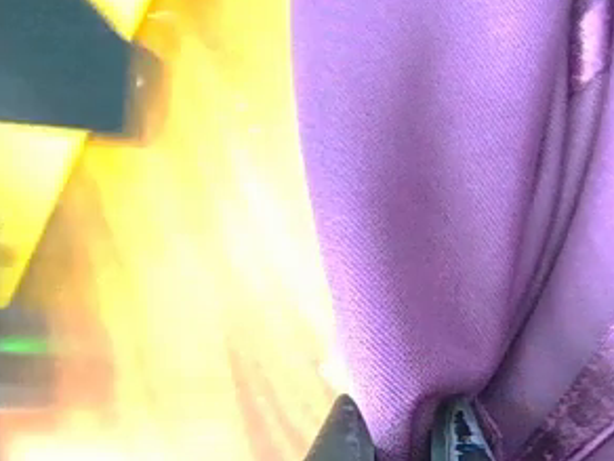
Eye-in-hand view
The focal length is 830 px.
further back: the spot at (160, 7) or the spot at (5, 457): spot at (5, 457)
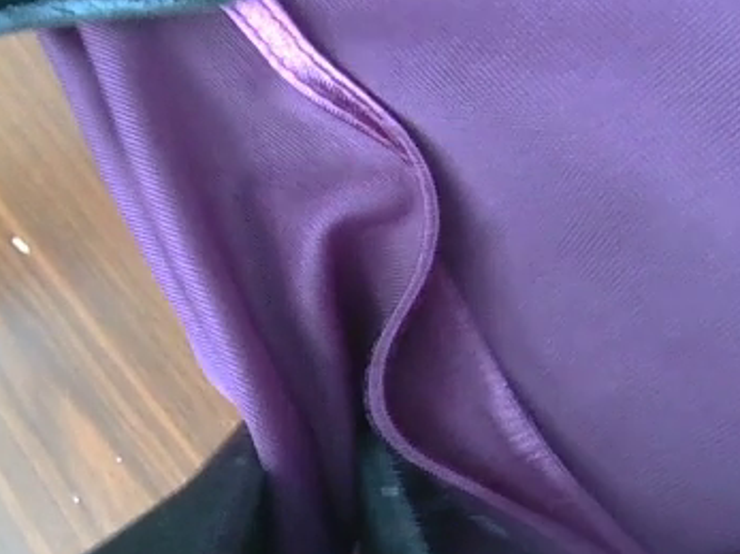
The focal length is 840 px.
further back: the spot at (681, 160) or the spot at (37, 275): spot at (37, 275)
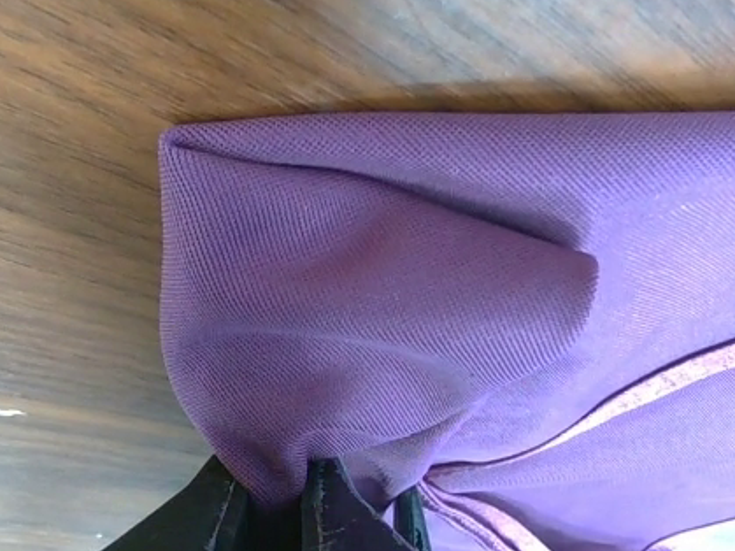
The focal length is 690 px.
further back: the spot at (134, 500) or the spot at (427, 160): spot at (134, 500)
